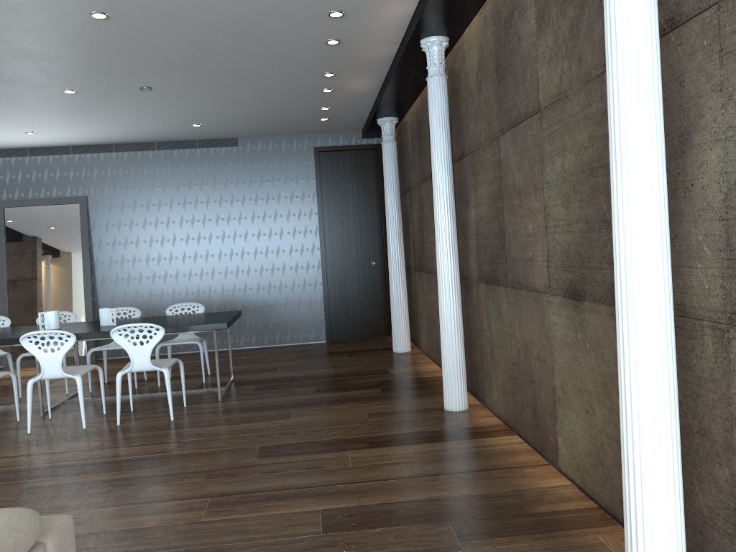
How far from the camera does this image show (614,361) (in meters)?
2.82

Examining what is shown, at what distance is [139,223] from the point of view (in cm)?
892

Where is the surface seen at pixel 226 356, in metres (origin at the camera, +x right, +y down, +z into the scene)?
(-1.89, 1.07, 8.52)

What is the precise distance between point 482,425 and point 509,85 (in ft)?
7.65

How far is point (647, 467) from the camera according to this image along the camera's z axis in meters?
2.05

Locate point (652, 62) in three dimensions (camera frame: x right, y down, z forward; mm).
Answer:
(888, -666, 1991)

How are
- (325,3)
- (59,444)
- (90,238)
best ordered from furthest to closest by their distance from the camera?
(90,238) → (59,444) → (325,3)

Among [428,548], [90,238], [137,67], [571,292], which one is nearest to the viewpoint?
[428,548]

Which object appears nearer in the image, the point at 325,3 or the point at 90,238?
the point at 325,3

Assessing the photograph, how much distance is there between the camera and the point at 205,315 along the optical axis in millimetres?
6642

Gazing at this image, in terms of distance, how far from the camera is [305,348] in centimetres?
871

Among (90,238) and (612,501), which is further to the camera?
(90,238)

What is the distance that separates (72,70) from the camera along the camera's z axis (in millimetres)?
5464

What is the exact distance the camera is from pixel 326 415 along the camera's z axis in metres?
5.11

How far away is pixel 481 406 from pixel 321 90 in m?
3.65

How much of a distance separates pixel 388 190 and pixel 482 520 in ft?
17.5

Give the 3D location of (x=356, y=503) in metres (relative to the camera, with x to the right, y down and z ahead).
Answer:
(-0.06, 1.18, 3.31)

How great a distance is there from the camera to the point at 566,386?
3372 mm

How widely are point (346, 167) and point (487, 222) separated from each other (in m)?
4.91

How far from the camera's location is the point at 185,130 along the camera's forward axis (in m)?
8.28

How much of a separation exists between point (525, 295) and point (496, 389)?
1.06 metres

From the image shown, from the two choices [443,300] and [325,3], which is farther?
[443,300]

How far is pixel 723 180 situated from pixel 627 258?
379 mm
